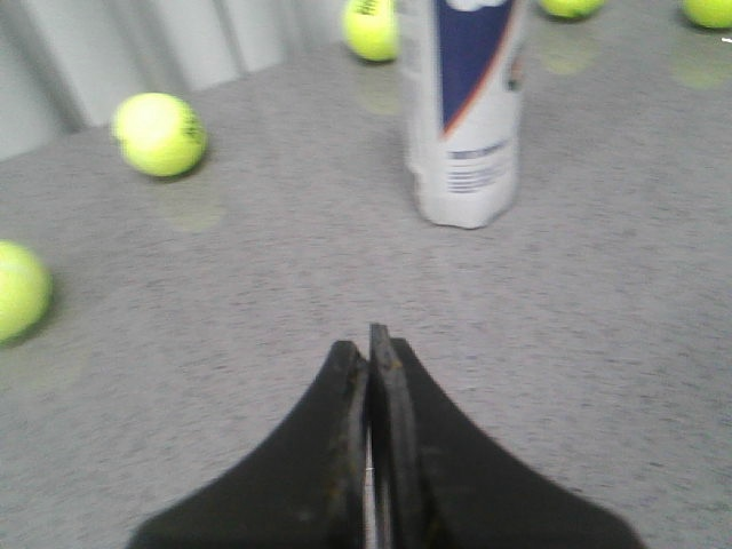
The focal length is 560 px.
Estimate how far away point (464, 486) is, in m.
0.068
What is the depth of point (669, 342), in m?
0.310
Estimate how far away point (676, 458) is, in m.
0.268
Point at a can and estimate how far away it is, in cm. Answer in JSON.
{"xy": [461, 68], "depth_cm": 30.2}
